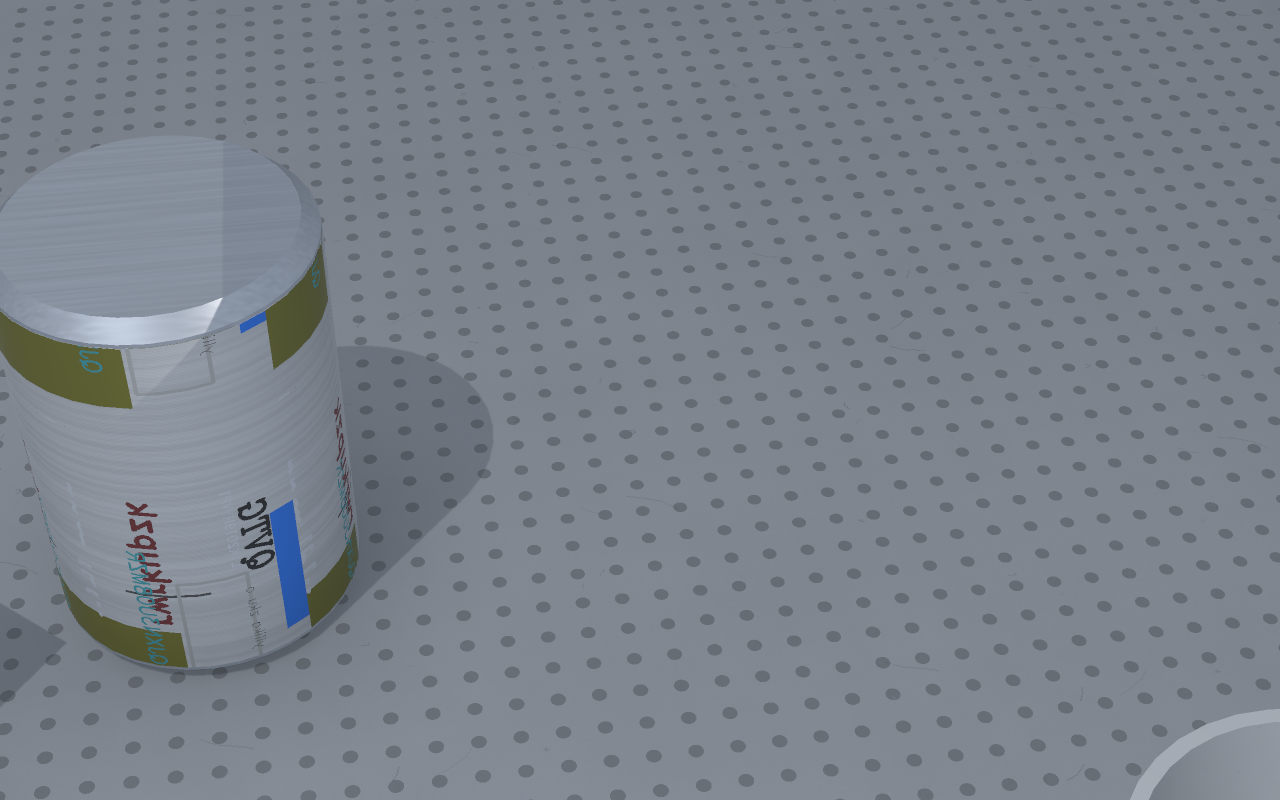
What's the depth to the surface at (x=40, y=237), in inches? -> roughly 17 inches
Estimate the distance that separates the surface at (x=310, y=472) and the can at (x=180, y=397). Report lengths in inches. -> roughly 2 inches
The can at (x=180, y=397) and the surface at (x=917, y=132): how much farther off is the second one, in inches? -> roughly 9 inches
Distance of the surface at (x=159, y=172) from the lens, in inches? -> roughly 17 inches
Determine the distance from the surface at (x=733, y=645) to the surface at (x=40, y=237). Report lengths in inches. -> roughly 7 inches
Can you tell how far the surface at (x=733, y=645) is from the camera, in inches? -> roughly 19 inches
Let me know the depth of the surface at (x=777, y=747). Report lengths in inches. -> roughly 18 inches
